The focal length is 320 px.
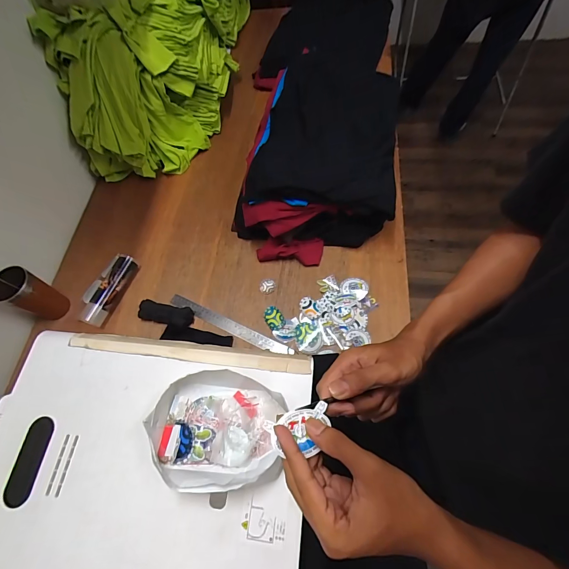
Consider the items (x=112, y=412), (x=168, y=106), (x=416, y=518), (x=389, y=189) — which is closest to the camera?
(x=416, y=518)

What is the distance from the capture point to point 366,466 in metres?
0.263

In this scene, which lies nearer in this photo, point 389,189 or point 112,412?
point 112,412

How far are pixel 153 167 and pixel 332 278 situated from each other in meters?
0.625

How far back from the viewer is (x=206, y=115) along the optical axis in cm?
97.0

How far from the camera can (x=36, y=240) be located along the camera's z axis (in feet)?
2.923

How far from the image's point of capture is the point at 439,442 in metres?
0.385

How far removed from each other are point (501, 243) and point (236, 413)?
0.433 meters

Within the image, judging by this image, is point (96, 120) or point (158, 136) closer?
point (96, 120)

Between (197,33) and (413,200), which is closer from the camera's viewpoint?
(197,33)

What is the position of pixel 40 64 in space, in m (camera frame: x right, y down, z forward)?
(-0.597, -0.540, 0.790)

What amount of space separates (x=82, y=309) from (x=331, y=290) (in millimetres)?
612

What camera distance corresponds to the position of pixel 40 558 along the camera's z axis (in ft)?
1.457

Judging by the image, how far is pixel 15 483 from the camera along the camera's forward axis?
19.15 inches

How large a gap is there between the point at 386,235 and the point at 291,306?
0.999 ft

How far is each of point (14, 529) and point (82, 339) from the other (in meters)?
0.277

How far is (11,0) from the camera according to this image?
0.712 metres

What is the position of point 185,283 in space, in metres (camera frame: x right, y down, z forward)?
(-0.249, -0.002, 0.807)

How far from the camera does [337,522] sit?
0.249 meters

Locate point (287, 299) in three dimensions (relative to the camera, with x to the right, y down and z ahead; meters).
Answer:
(0.008, 0.034, 0.755)

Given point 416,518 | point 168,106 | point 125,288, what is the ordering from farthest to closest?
point 168,106
point 125,288
point 416,518

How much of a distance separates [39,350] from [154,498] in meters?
0.330

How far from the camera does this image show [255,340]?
0.721 metres
